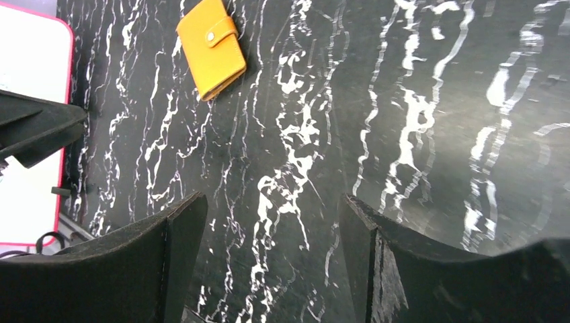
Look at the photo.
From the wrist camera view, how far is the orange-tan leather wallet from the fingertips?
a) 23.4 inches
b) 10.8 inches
b
